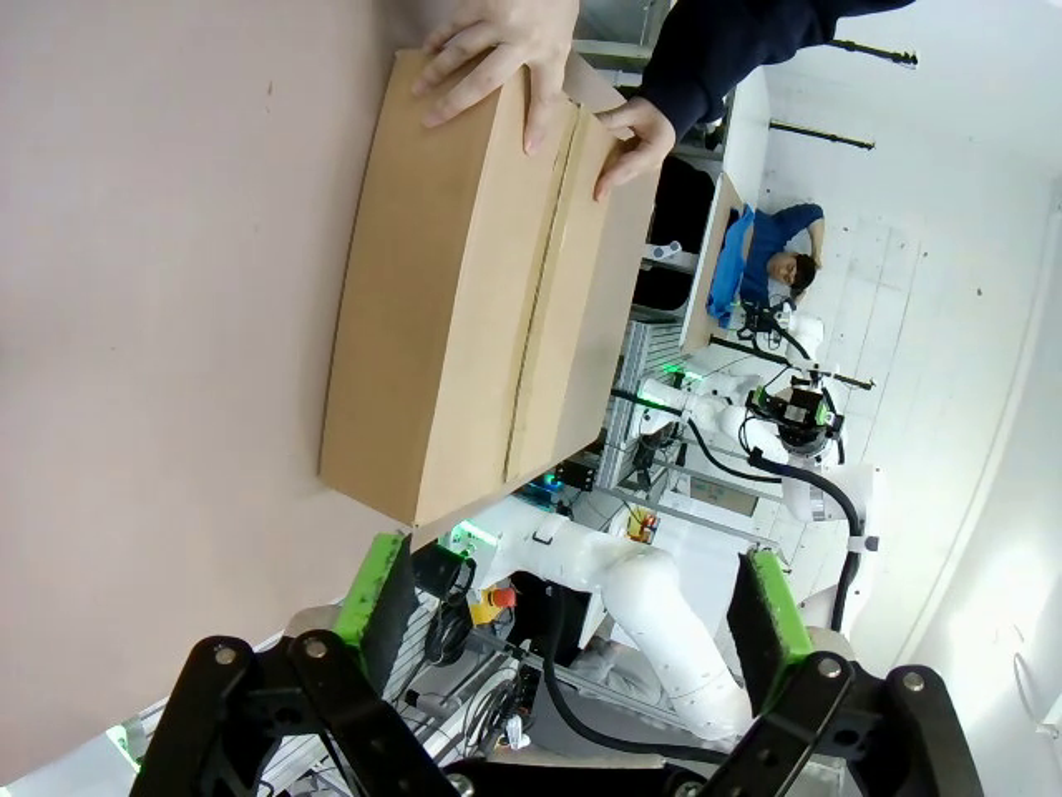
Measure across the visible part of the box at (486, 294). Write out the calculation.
Real span ~ 30.9 cm
Endpoints: (440, 516), (524, 117)
Span in the image = sqrt((524 - 440)**2 + (516 - 117)**2) = 408 px
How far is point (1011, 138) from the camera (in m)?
2.35
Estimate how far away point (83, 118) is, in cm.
21.7
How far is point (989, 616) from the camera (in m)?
2.44
